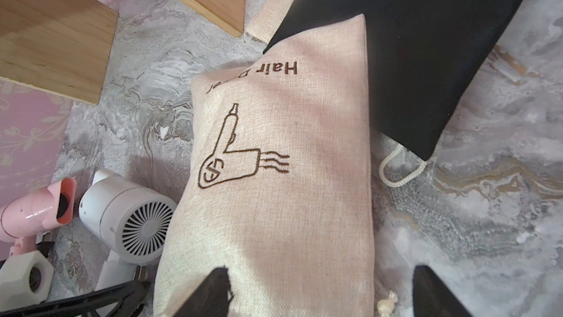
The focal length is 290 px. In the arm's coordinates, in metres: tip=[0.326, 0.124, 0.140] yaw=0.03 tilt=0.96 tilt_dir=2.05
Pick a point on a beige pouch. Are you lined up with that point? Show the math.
Beige pouch: pixel (271, 216)
Spot straight below the gripper: (416, 260)
Offset right in the image ~ -0.061 m
Offset up in the image ~ 0.024 m
Image right, in the arm's axes = (cos(yaw), sin(yaw)) = (cos(0.03), sin(0.03)) = (1.000, 0.030)
Image up, in the arm's axes = (-sin(yaw), cos(yaw)) = (-0.030, 1.000)
Move = offset right * image right + offset up * image up = -0.061 * (1.000, 0.030) + 0.024 * (-0.030, 1.000) = (-0.062, 0.022) m
Goal = tip + move = (0.326, 0.124) + (-0.062, 0.022) = (0.264, 0.146) m
Distance to move = sqrt((-0.062)**2 + 0.022**2) = 0.066 m
Lined up (within 0.02 m)? 0.066 >= 0.02, so no
